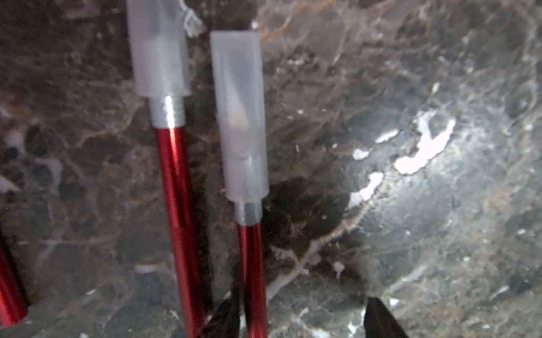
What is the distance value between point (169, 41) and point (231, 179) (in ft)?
0.114

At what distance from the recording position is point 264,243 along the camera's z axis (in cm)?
9.2

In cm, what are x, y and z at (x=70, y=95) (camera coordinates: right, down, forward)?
(-5.6, -1.9, 8.0)

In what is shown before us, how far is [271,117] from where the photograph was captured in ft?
0.254

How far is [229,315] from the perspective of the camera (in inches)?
3.47

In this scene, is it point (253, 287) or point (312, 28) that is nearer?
point (312, 28)

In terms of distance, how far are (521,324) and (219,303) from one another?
122 millimetres

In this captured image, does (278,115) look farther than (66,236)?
No

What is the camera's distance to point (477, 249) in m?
0.087

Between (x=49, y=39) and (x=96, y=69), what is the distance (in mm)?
13

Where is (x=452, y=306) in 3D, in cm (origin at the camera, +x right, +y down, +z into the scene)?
(7.1, 5.1, 9.6)

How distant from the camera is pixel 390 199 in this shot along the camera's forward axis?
83mm

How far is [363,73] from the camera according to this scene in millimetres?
71

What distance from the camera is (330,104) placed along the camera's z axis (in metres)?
0.074

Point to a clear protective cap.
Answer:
(241, 116)

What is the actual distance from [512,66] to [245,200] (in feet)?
0.274

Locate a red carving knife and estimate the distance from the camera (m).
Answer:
(253, 302), 0.093 m

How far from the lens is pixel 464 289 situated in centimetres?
9.3

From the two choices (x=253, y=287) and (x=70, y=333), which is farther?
(x=70, y=333)
